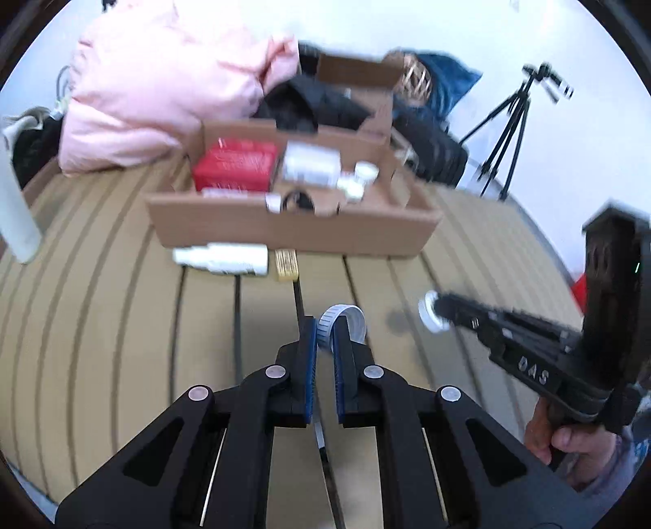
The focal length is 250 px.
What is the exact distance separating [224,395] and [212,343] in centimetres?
14.5

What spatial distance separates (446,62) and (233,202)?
0.88m

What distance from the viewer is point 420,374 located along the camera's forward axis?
0.691 ft

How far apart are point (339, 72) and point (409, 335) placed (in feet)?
1.69

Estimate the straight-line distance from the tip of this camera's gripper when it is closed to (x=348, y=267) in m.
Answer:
0.15

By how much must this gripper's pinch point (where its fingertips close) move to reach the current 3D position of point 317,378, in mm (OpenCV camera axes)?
(-4, 65, 62)

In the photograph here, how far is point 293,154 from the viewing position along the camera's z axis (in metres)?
0.33

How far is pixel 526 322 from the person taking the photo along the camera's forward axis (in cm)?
13.7

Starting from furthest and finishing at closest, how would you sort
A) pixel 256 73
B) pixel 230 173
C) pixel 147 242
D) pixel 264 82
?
1. pixel 264 82
2. pixel 256 73
3. pixel 230 173
4. pixel 147 242

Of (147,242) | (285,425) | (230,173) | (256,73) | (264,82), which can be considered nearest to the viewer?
(285,425)

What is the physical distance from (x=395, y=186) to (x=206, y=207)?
293 millimetres

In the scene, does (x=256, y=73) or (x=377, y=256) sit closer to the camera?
(x=377, y=256)

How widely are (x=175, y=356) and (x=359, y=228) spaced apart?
0.21m

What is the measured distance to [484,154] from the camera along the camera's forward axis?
1.02 metres

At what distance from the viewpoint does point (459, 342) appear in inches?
9.60

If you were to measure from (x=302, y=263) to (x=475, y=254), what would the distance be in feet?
0.93

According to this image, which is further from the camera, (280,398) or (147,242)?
(147,242)

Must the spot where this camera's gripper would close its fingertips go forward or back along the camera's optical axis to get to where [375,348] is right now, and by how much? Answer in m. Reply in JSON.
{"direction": "forward", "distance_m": 0.091}

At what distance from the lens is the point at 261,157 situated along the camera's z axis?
0.32 m

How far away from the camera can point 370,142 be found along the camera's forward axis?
0.39 meters

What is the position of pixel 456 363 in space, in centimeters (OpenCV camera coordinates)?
(14.3, 11.2, 22.6)

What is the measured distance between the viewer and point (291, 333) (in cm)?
21.5

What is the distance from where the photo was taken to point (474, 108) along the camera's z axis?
2.814 feet

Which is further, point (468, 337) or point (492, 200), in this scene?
point (492, 200)

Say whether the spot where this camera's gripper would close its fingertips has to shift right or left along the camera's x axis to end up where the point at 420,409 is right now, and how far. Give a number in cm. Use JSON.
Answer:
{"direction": "right", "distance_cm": 2.8}

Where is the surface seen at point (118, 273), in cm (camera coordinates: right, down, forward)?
(-21.9, 1.5, 20.3)

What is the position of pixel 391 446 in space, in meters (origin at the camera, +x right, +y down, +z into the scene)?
(0.015, 0.042, 0.043)
